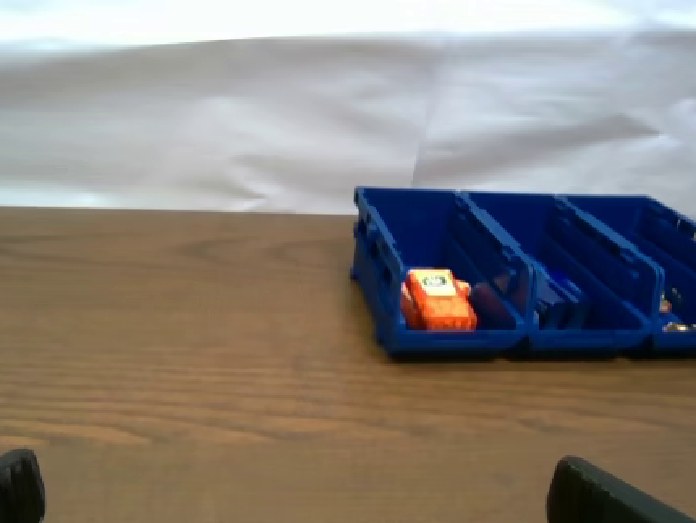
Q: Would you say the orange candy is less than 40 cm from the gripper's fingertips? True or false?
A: True
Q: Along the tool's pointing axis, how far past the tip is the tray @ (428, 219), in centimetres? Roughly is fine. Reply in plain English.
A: The approach-axis offset between the TCP and the tray is 41 cm.
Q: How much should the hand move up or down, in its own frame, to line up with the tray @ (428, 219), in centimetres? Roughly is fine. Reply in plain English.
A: In the end effector's frame, the vertical correction needed to align with the tray @ (428, 219) is 9 cm down.
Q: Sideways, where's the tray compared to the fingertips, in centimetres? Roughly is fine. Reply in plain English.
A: Seen from the wrist camera, the tray is offset from the fingertips by 11 cm to the right.
